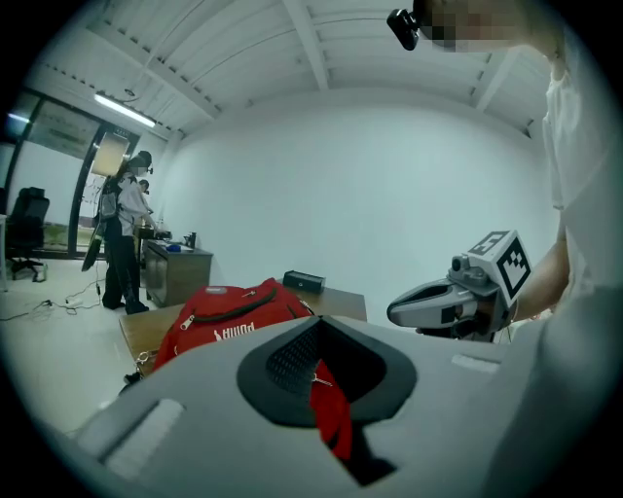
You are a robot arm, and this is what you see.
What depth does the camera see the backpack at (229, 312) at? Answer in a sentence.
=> The camera is 0.271 meters from the backpack at (229, 312).
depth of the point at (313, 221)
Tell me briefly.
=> About 1.077 meters.
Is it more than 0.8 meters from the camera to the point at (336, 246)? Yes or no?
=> Yes.
